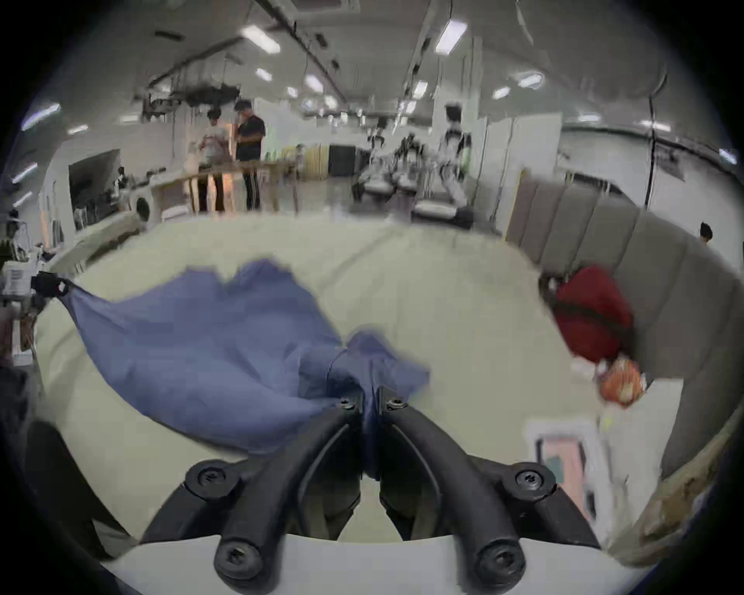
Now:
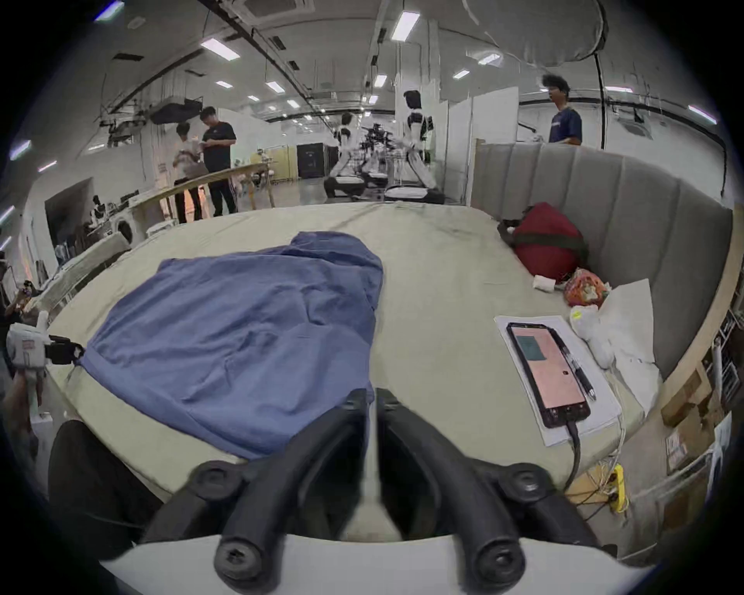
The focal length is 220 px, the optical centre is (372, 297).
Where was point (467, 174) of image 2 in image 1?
[500, 194]
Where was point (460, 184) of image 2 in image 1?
[491, 201]
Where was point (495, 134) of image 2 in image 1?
[535, 161]
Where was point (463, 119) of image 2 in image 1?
[501, 138]
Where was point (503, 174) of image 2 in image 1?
[549, 215]
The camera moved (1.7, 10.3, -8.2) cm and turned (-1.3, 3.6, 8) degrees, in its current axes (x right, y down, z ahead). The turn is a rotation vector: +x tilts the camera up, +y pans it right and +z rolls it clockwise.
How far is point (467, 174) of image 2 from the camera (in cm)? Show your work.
In image 1: (500, 194)
Lens distortion: too large to triangulate
Estimated depth ~ 274.4 cm
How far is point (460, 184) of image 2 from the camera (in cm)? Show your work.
In image 1: (491, 201)
Lens distortion: too large to triangulate
Estimated depth ~ 299.8 cm
